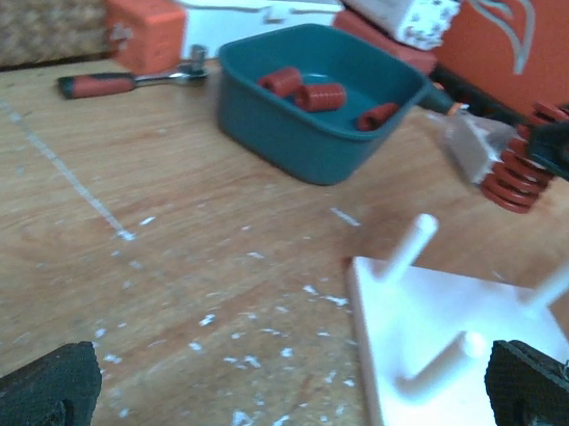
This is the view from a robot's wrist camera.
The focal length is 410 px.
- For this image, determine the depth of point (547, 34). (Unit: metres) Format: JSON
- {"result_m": 0.587}
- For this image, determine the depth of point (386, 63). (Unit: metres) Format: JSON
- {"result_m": 0.490}
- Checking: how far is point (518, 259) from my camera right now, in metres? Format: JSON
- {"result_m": 0.369}
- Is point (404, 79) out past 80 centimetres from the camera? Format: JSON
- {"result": false}
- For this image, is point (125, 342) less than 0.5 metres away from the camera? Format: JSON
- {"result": true}
